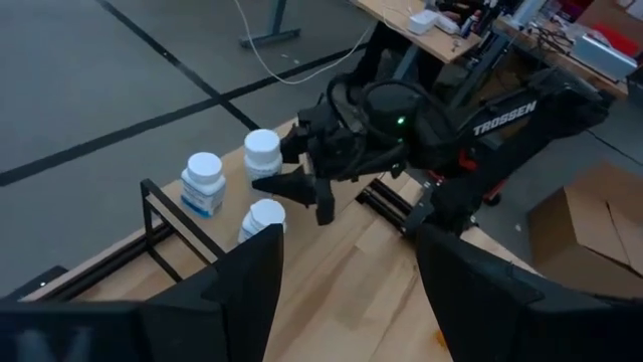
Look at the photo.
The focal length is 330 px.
If the gripper moves left in the camera's view, relative to the white bottle at column 202, row 176 is it heading away from it or toward it? -> toward it
Assuming grippers parked at each side edge of the image and the closer one picks things up, will the left gripper pick up the white bottle at column 202, row 176? -> yes
